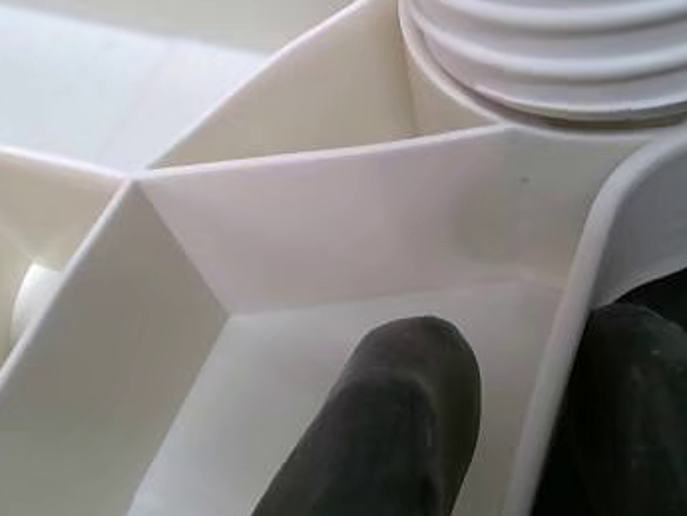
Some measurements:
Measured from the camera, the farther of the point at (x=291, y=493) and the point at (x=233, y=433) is the point at (x=233, y=433).
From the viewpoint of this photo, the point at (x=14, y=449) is 4 in away.
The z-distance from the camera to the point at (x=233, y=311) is 6 in.
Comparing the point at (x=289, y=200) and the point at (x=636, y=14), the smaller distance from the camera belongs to the point at (x=636, y=14).
